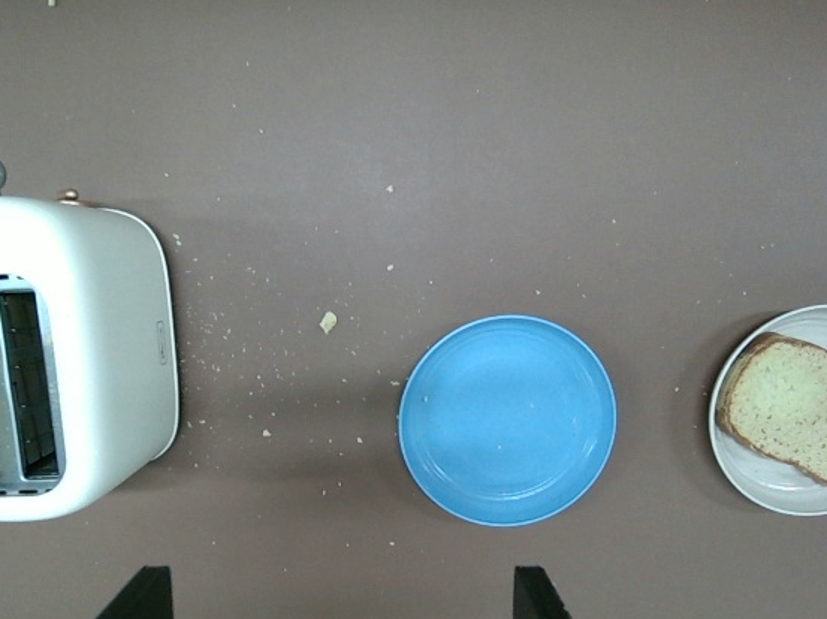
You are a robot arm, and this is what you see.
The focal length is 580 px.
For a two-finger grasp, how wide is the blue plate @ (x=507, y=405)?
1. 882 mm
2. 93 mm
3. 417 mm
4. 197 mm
4.
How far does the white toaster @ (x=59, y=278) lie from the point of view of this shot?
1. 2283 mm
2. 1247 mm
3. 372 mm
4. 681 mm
3.
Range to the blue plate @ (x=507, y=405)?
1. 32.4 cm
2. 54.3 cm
2.
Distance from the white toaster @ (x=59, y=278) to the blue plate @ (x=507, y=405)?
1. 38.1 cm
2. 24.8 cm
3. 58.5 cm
1.
